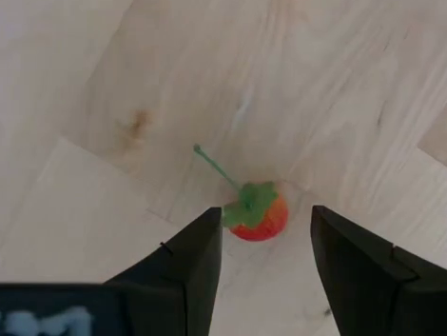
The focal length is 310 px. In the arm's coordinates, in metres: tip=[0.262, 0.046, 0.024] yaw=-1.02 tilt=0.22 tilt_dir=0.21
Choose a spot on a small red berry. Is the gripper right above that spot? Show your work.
Small red berry: at (256, 214)
Where the gripper would land: (253, 195)
Gap right in the picture ≈ 0.001 m
Gap up in the picture ≈ -0.009 m
Picture right, in the arm's axes = (cos(yaw), sin(yaw)) = (cos(-1.02), sin(-1.02)) = (0.523, -0.852)
Picture up, in the arm's axes = (-sin(yaw), cos(yaw)) = (0.852, 0.523)
Move = gap right × picture right + gap up × picture up = 0.001 × (0.523, -0.852) + (-0.009) × (0.852, 0.523) = (-0.007, -0.006) m
Goal = tip + move = (0.262, 0.046) + (-0.007, -0.006) = (0.255, 0.040) m
Distance to move = √((-0.007)² + (-0.006)²) = 0.009 m
Lined up (within 0.02 m)? 0.009 < 0.02, so yes
